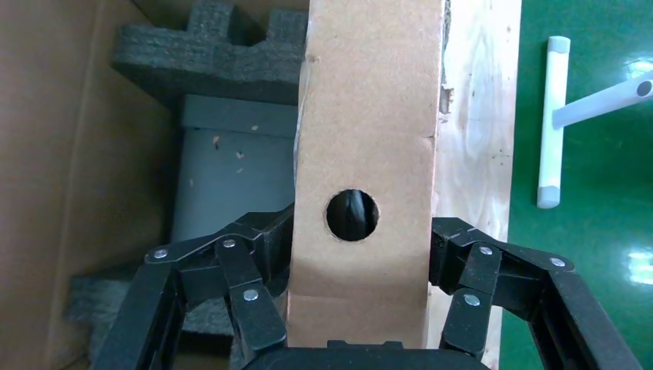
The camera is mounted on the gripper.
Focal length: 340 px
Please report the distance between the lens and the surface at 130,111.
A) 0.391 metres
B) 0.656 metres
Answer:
A
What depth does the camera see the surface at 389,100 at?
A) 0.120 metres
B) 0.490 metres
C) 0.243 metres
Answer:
A
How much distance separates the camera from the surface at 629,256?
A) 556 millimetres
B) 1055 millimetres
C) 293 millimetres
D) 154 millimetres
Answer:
B
